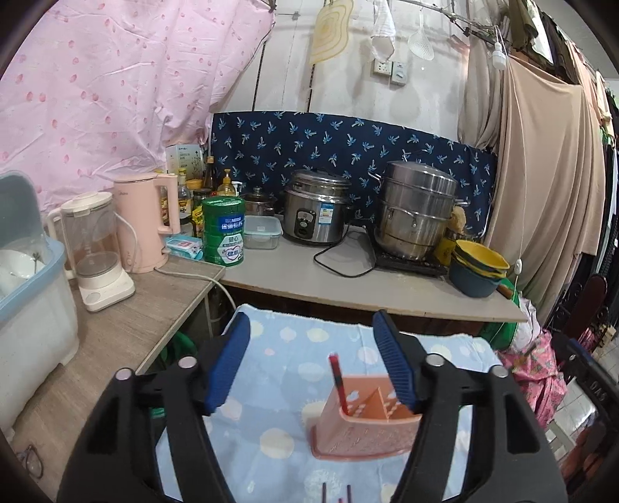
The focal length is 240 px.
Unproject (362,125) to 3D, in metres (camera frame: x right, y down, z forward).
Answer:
(0.233, -0.555, 0.932)

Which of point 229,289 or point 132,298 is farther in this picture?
point 229,289

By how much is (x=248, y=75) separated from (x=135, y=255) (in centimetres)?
106.7

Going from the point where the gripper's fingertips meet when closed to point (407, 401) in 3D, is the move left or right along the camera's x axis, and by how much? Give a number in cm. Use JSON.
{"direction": "right", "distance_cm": 3.3}

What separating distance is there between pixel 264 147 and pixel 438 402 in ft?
3.741

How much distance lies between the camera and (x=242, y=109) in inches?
40.98

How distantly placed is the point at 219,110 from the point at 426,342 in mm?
1305

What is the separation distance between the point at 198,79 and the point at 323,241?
84.8 cm

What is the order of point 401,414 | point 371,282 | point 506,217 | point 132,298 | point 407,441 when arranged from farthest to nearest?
point 506,217
point 371,282
point 132,298
point 401,414
point 407,441

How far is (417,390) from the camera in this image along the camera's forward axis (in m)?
0.063

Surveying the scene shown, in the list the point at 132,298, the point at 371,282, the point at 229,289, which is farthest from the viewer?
the point at 371,282

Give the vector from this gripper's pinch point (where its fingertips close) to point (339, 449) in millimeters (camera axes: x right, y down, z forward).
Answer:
(37, 218, 94)

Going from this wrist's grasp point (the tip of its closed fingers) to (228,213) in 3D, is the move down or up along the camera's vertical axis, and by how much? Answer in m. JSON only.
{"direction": "up", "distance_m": 0.134}

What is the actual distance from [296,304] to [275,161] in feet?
2.372

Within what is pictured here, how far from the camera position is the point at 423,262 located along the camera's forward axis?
0.780 meters

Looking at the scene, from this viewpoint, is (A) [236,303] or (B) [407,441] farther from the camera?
(A) [236,303]

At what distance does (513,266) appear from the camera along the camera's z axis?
0.962 metres

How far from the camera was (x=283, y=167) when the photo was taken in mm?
1066

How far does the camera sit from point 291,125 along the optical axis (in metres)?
0.968

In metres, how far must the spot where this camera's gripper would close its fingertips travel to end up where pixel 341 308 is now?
0.510

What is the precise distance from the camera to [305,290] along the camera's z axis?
618mm

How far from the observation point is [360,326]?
0.540 metres

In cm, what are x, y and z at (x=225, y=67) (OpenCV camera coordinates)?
(-39.0, -84.3, 80.4)

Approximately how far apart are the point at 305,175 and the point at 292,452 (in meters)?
0.781

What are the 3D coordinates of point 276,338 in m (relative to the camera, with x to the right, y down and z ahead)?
(-0.069, 0.177, 0.457)

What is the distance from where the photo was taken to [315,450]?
0.802 feet

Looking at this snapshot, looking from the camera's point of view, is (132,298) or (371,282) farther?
(371,282)
